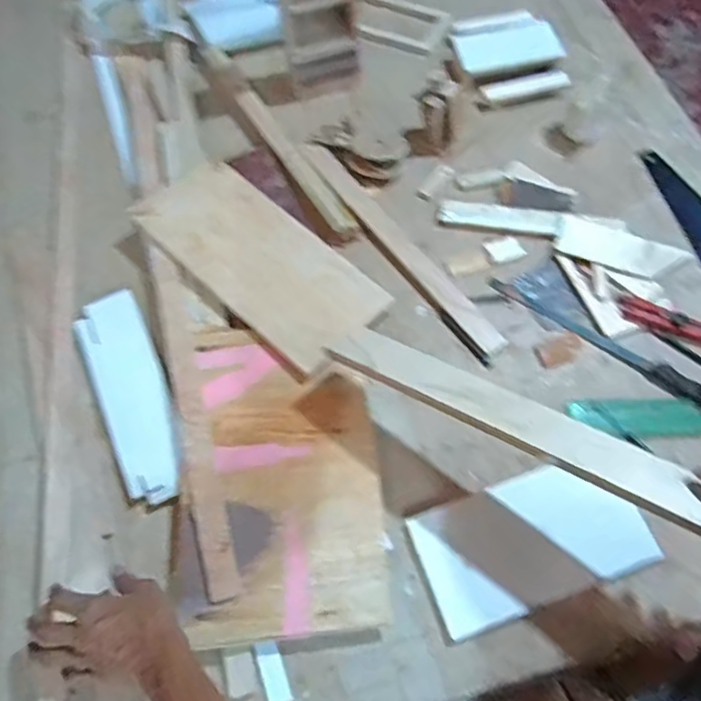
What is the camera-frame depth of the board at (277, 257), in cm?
77.2
